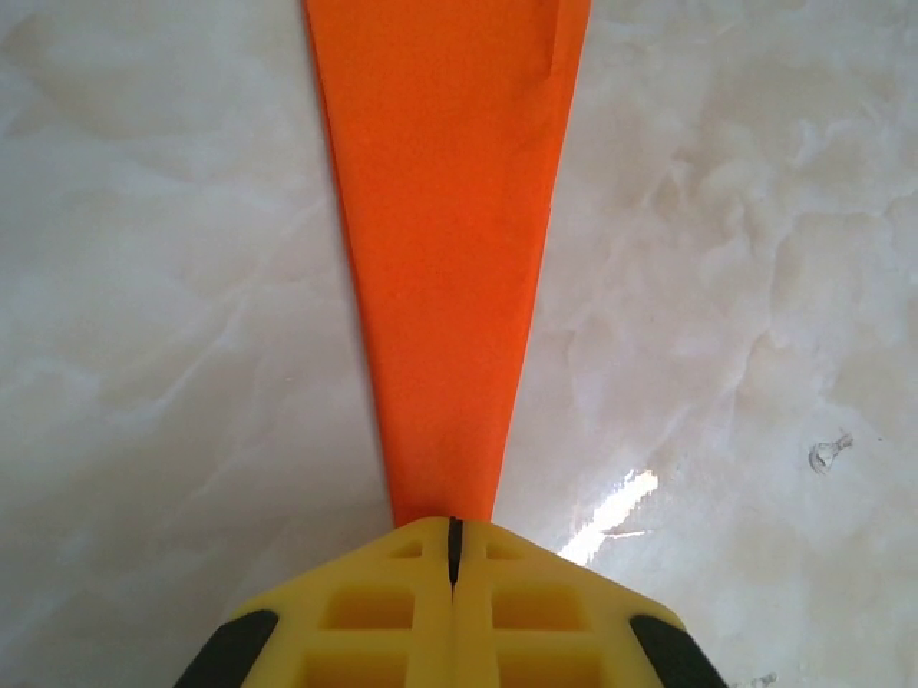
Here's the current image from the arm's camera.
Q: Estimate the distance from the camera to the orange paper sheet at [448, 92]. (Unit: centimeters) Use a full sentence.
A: Along the camera's viewing axis, the orange paper sheet is 10.5 cm out.
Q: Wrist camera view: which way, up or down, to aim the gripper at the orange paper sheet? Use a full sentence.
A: In this camera frame, the fingers aim at the orange paper sheet once they move up.
